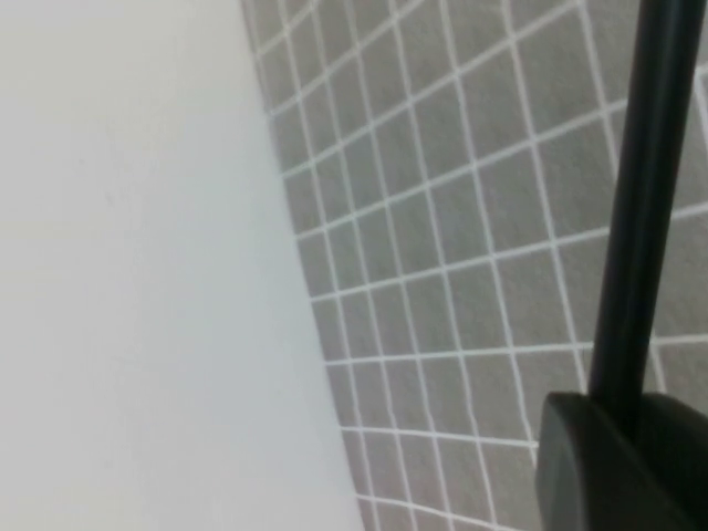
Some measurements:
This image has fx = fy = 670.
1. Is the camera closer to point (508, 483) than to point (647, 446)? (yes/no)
no
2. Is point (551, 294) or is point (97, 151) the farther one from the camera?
point (97, 151)
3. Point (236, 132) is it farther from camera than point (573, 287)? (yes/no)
yes
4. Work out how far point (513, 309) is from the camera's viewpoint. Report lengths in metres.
around 0.311 metres
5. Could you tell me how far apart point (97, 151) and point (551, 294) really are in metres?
around 0.274 metres
